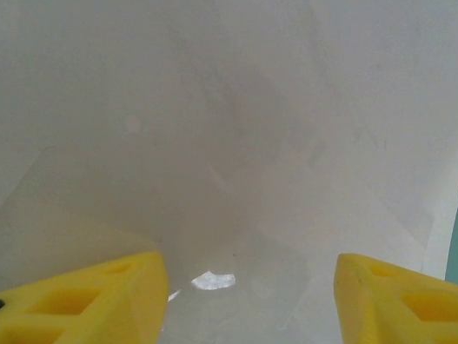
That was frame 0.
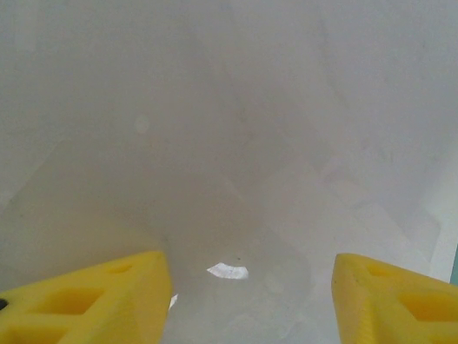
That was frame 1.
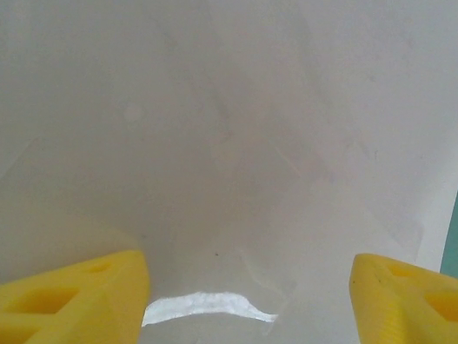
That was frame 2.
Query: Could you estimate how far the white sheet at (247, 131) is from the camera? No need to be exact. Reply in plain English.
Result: I'd estimate 10 cm.
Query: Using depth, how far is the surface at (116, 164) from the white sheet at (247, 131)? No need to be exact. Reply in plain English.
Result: I get 4 cm.
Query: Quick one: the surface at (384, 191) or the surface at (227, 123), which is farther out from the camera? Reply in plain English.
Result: Looks like the surface at (384, 191).
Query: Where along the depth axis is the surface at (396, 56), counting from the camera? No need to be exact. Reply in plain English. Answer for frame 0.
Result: Somewhere near 12 cm.
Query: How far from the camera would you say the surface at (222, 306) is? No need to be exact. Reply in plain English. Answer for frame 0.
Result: Around 10 cm.
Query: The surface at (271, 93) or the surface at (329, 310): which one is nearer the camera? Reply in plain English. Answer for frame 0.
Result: It looks like the surface at (271, 93) is nearer.
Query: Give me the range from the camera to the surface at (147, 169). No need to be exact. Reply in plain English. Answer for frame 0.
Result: That's 9 cm.
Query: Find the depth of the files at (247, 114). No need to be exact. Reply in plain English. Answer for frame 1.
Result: Depth: 9 cm.
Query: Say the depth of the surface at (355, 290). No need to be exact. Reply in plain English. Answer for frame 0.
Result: Roughly 8 cm.
